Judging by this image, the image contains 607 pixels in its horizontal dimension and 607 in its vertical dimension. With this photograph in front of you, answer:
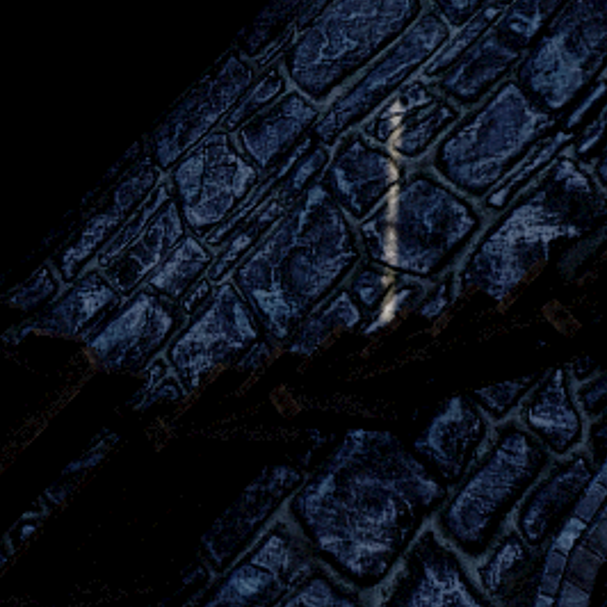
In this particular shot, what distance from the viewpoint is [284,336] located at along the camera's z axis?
610 centimetres

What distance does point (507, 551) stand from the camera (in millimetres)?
4986

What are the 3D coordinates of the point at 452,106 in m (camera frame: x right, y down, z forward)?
(1.21, -1.61, 5.72)

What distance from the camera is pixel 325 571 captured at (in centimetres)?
558

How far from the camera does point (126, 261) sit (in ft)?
23.1

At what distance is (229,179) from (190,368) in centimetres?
164

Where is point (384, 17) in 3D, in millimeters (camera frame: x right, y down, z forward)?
(702, -2579, 6218)

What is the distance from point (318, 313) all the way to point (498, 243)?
1545 mm

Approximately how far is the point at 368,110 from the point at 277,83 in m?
1.04

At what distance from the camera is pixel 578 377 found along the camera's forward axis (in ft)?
16.1

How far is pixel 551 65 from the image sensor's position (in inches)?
211

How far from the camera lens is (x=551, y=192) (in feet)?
17.1

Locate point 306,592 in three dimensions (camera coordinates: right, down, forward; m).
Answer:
(0.08, 1.89, 5.63)

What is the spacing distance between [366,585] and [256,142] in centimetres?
361

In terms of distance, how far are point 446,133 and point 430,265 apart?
1.10m

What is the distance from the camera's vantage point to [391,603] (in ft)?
17.4

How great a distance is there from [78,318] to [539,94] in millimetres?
4540

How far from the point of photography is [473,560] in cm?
509
